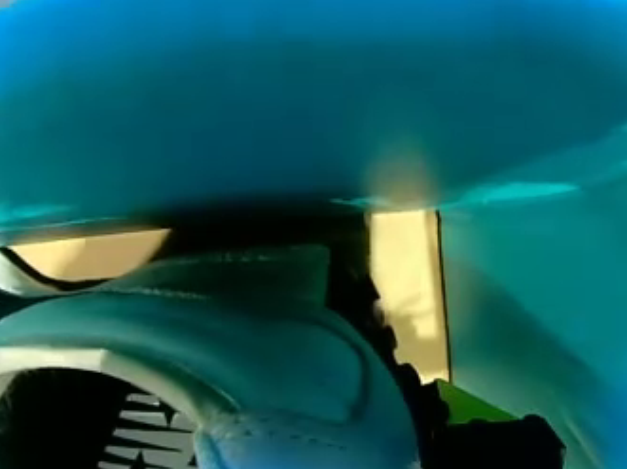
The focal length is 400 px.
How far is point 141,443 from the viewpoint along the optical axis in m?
0.107

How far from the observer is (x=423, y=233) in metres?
0.154

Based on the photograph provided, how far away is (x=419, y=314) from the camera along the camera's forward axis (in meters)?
0.154

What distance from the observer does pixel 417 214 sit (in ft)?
0.503

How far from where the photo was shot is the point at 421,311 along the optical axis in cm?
15.4

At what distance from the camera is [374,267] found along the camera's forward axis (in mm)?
154

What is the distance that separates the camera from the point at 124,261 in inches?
6.02

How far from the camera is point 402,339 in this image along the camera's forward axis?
0.507 ft
